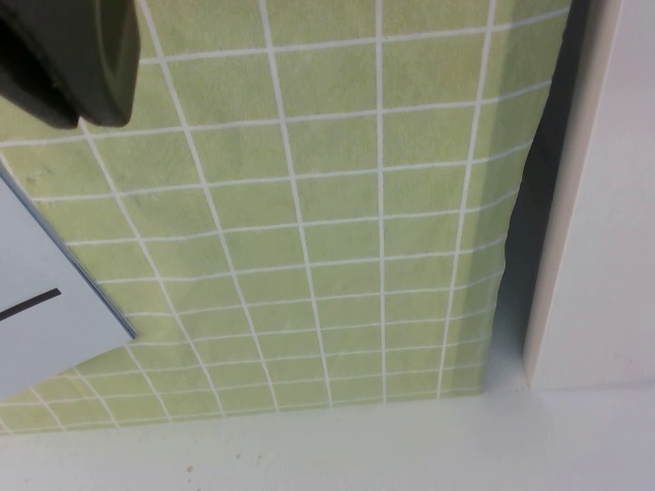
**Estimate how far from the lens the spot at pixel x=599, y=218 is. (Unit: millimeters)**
approximately 409 millimetres

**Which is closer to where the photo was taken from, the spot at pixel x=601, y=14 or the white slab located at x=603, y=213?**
the spot at pixel x=601, y=14

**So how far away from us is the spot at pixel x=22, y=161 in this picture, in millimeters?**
approximately 335 millimetres

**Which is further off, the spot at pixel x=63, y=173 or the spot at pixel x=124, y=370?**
the spot at pixel x=124, y=370

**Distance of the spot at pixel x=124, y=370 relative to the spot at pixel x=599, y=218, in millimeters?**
approximately 389 millimetres

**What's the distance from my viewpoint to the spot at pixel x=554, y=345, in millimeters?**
approximately 536 millimetres

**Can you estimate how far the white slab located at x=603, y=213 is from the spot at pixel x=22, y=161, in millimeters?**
approximately 351 millimetres

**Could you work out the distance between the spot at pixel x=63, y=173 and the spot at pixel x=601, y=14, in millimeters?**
approximately 294 millimetres

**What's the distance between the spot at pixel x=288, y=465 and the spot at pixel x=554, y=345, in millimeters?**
approximately 263 millimetres

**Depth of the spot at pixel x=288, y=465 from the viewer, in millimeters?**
approximately 574 millimetres

